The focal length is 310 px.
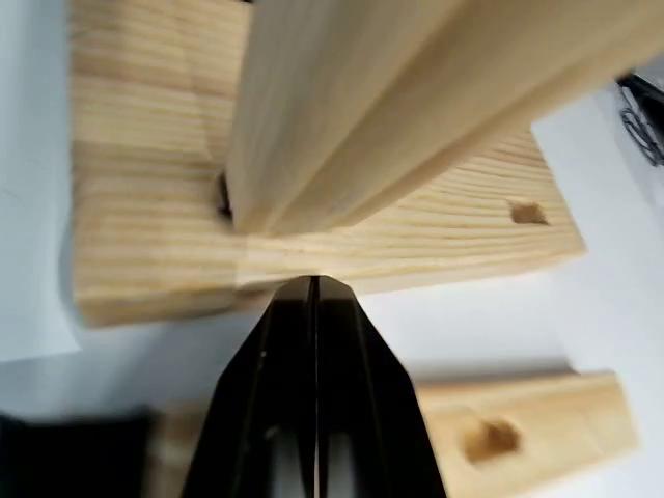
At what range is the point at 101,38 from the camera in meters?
0.092

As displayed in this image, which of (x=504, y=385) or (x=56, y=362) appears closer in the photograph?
(x=56, y=362)

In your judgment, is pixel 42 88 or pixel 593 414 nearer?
pixel 42 88

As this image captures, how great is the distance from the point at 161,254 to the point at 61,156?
0.166 ft

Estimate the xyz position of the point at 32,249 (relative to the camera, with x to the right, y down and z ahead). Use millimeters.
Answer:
(-77, -5, 83)

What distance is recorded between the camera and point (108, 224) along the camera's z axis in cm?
7.8

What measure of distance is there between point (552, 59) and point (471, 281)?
12.8 cm

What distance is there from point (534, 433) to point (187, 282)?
130 millimetres

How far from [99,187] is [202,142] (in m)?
0.031

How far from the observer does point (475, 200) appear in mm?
149

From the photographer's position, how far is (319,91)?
5.0 cm

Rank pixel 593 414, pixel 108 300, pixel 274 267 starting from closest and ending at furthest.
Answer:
pixel 108 300 < pixel 274 267 < pixel 593 414

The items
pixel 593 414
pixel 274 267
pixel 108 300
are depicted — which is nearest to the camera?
pixel 108 300

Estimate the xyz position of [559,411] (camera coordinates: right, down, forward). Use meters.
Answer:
(0.094, 0.057, 0.125)

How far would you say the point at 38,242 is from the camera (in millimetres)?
84

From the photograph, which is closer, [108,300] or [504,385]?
[108,300]

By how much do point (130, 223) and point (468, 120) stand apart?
3.14 inches

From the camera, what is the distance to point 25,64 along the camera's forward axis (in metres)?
0.098

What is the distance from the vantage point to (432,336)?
13.5 cm

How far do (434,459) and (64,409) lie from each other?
0.084 meters

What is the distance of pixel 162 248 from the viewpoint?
0.082m

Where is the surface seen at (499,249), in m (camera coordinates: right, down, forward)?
(0.081, -0.008, 0.144)

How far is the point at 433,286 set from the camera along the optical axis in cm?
14.5
